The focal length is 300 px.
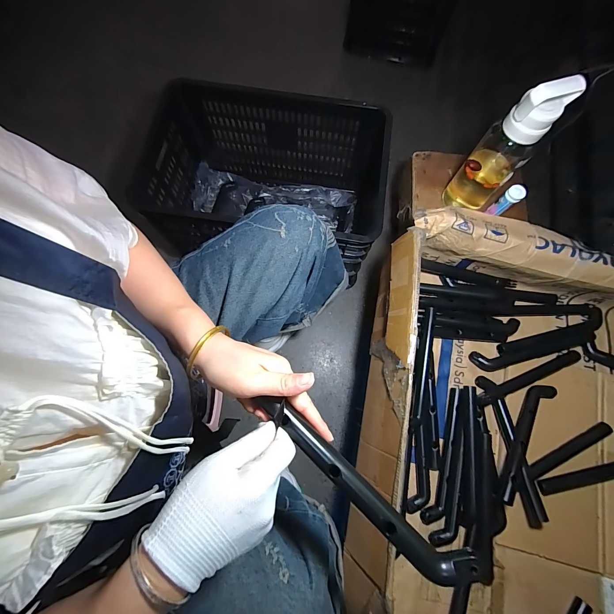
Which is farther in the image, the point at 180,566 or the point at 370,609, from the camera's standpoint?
the point at 370,609

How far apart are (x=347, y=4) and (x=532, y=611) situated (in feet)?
5.282

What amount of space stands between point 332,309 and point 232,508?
26.85 inches

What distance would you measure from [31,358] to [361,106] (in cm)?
77.8

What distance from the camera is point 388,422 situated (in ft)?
1.635

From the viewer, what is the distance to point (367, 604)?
1.447 feet

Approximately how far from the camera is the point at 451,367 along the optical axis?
0.615m

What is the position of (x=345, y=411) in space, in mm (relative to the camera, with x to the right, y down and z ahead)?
(105, 282, 803)

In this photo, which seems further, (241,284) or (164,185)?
(164,185)

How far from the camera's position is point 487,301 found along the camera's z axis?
0.603m

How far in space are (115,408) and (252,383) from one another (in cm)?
10.5

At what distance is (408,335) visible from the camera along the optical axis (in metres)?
0.496

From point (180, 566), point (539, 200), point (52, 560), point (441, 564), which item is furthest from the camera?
point (539, 200)

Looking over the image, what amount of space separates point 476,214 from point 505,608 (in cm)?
68.2

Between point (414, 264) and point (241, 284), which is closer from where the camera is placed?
point (241, 284)

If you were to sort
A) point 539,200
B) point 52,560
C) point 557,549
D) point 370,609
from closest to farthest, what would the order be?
point 52,560 → point 370,609 → point 557,549 → point 539,200

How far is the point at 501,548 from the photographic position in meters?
0.525

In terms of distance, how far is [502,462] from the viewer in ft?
1.842

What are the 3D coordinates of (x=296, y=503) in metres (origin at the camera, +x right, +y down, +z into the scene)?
(-0.016, 0.283, 0.426)

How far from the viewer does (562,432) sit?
0.563 meters

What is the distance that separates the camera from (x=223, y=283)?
0.462 metres

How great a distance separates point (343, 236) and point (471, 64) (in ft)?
3.065

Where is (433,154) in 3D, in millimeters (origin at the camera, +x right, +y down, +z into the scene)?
(308, -369, 718)
